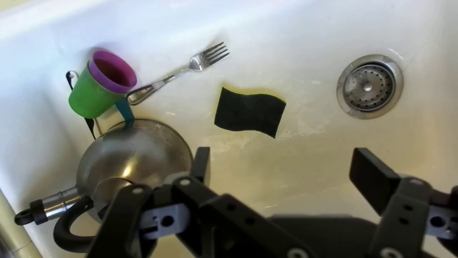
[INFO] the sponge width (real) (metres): 0.067
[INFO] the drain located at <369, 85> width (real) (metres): 0.110
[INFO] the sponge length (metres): 0.115
